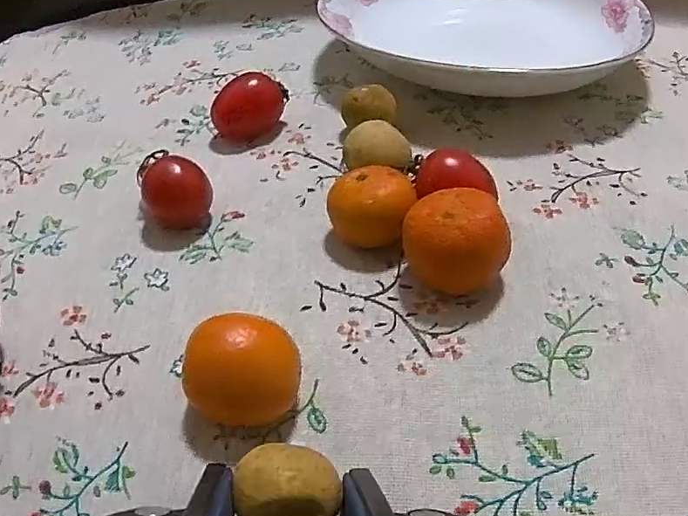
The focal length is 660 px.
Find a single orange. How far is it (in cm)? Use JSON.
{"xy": [241, 368], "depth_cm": 18.0}
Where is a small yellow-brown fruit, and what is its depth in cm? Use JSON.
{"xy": [288, 492], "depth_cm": 14.0}
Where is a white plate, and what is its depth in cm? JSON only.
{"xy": [619, 15], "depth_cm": 30.3}
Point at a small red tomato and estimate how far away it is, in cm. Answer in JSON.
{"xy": [455, 174], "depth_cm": 22.5}
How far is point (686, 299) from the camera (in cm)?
19.9
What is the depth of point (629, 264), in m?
0.216
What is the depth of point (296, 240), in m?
0.248
